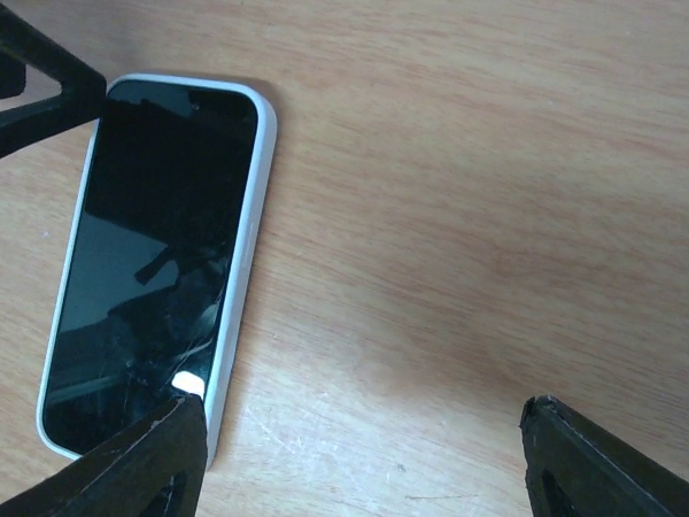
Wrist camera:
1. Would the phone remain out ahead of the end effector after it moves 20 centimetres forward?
no
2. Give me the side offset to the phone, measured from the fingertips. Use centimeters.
left by 8.0 centimetres
